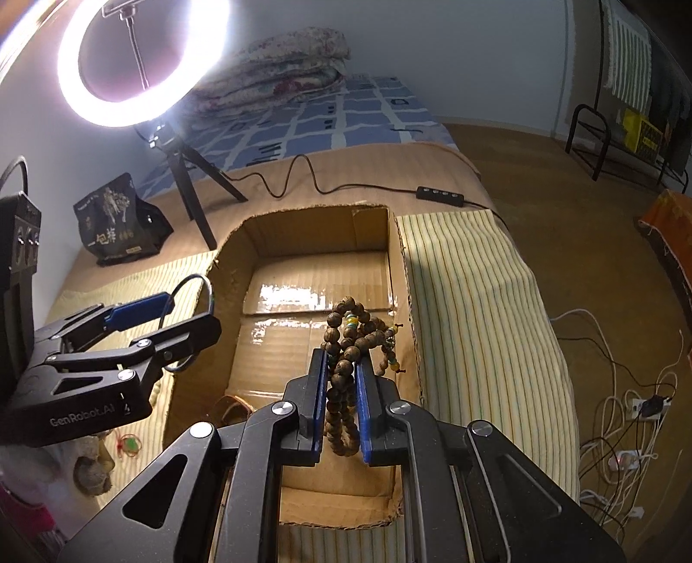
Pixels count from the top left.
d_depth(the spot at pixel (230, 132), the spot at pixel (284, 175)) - 32 centimetres
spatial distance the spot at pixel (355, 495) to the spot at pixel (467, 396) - 12 centimetres
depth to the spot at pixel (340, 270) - 28 centimetres
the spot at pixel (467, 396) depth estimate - 19 centimetres
